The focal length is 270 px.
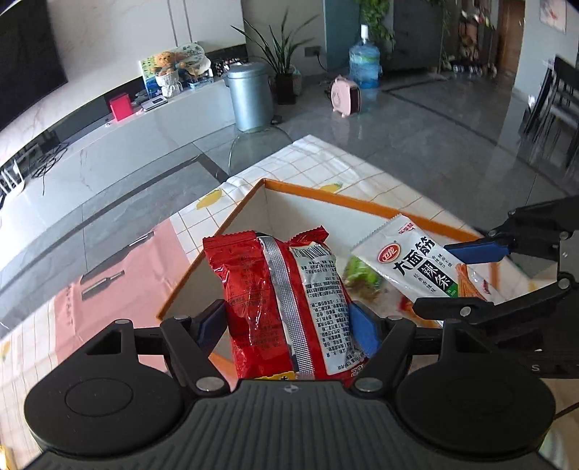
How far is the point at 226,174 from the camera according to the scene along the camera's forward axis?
1245 mm

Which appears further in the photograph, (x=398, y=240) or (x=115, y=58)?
(x=115, y=58)

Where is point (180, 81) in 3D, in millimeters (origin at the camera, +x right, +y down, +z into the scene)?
(-692, -1000, 1357)

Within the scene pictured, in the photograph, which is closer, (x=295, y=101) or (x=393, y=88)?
(x=295, y=101)

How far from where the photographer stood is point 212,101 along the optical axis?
143.1 centimetres

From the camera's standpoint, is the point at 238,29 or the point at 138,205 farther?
the point at 238,29

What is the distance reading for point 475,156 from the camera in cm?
125.6

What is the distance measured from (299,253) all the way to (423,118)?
6.249ft

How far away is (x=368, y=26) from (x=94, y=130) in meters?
2.342

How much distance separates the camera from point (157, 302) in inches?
13.23

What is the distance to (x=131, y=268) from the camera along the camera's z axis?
38.0 cm

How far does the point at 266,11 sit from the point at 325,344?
84.01 inches

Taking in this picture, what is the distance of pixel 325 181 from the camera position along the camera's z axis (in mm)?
485

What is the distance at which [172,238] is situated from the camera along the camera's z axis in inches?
16.31

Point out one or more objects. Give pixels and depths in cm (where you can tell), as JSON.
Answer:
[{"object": "red snack packet", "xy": [282, 303], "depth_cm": 12.6}, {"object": "orange-rimmed white box", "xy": [362, 204]}, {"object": "pink mat", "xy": [108, 274], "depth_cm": 37.3}, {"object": "white packet", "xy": [416, 267], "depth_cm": 17.8}]

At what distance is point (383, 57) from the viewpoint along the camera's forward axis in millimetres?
1953

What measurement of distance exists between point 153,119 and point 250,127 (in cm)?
59.1

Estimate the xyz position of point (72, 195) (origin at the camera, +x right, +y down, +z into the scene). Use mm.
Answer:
(-1274, -269, 1161)
